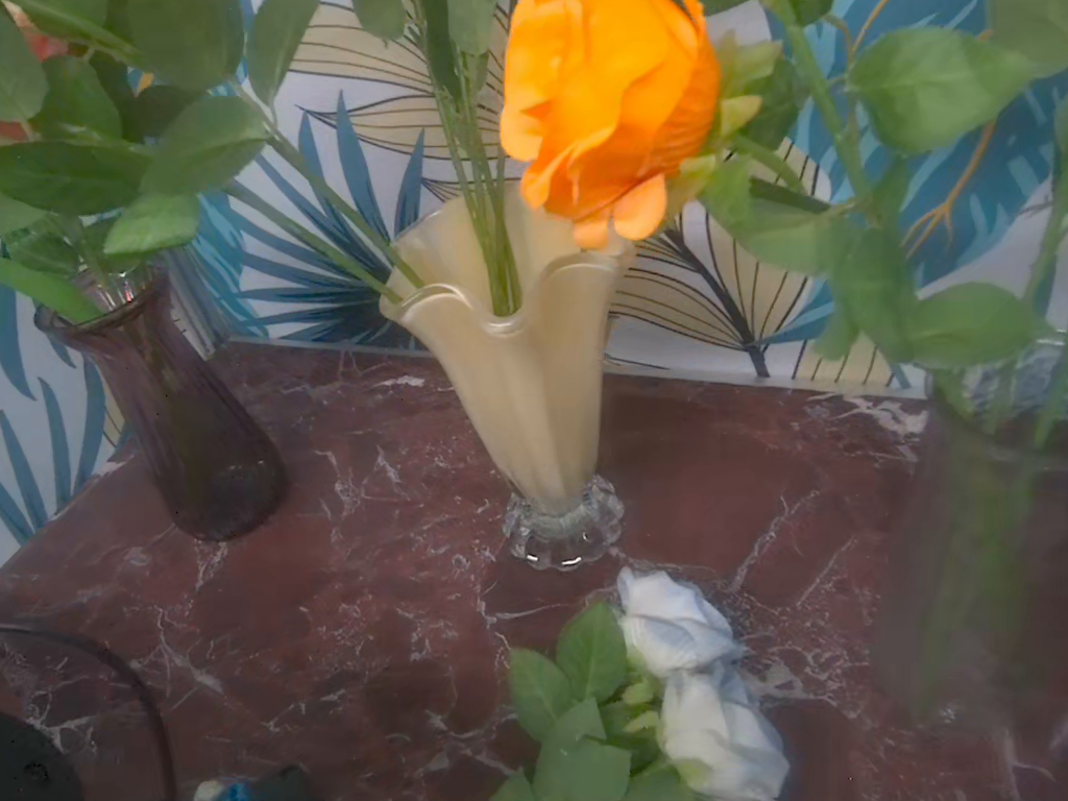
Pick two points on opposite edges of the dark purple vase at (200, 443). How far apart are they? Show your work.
True span: about 20.5 cm
Opposite edges: (108, 312), (257, 524)
Span in the image = sqrt((257 - 108)^2 + (524 - 312)^2) = 259 px
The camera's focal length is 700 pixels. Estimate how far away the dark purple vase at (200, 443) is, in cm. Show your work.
Depth = focal length * true span / span in the image = 700 * 20.5 / 259 = 55.4 cm
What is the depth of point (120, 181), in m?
0.29
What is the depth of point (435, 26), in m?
0.40
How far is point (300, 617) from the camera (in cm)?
54.0
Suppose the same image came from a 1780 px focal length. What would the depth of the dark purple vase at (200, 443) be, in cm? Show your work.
Depth = focal length * true span / span in the image = 1780 * 20.5 / 259 = 140.9 cm
